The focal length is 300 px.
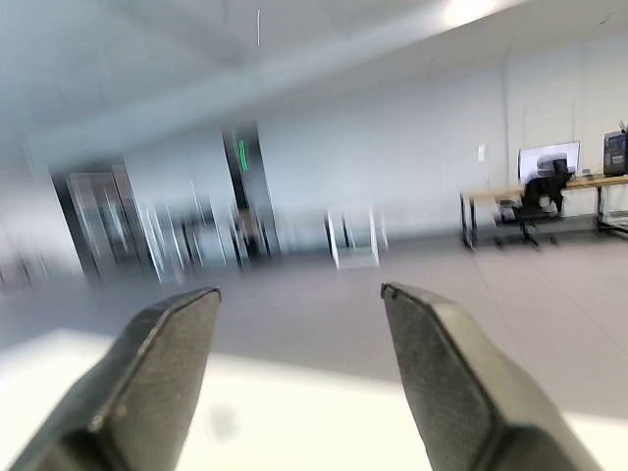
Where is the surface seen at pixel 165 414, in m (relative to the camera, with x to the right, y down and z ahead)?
(-0.032, 0.035, 0.066)

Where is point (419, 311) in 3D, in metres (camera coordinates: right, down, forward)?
(0.027, 0.014, 0.074)

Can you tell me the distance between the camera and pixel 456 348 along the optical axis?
0.200 ft

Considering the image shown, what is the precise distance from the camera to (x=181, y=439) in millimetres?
73

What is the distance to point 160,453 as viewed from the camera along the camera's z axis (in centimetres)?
6.5

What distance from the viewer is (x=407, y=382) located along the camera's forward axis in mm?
81

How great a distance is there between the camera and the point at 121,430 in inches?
2.18

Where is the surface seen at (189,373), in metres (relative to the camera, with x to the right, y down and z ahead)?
(-0.031, 0.030, 0.076)

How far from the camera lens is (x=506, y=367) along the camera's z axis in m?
0.060

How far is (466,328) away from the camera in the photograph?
0.217ft

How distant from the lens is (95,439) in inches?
2.02

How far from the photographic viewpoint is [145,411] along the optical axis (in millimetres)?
61
